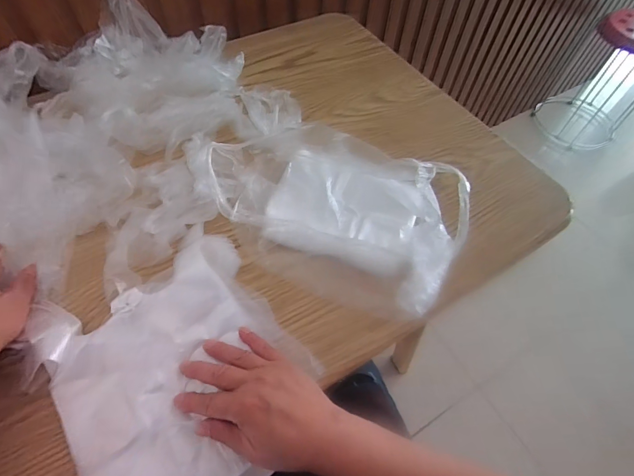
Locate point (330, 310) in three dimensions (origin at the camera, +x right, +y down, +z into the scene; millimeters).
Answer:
(14, 76, 362)

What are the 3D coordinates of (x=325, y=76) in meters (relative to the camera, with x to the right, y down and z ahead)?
(0.015, -0.274, 0.591)

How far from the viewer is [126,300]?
0.344 metres

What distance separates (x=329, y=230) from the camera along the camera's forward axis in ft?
1.344

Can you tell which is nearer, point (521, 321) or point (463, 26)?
point (463, 26)

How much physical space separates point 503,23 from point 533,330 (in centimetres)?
104.1

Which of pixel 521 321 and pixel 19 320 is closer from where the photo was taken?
pixel 19 320

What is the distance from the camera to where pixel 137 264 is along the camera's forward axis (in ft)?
1.223

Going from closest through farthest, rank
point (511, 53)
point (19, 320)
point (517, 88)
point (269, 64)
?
point (19, 320) < point (269, 64) < point (511, 53) < point (517, 88)

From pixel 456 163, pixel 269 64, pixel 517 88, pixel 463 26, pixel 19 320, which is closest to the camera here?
pixel 19 320

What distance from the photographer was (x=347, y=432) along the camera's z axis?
0.276 m

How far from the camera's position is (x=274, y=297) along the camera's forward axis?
0.377 metres

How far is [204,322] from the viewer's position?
1.141 ft

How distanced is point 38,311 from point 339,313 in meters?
0.304

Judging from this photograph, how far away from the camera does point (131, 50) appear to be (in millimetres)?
522

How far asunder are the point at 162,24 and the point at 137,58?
111 millimetres

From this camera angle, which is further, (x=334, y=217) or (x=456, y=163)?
(x=456, y=163)

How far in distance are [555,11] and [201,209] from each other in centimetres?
137.3

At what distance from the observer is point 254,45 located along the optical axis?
64.3 cm

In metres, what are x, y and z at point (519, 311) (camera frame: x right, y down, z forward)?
(0.763, 0.276, 1.312)

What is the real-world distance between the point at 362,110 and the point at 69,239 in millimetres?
426

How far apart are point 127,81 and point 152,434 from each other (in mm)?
422

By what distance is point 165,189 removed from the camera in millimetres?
388
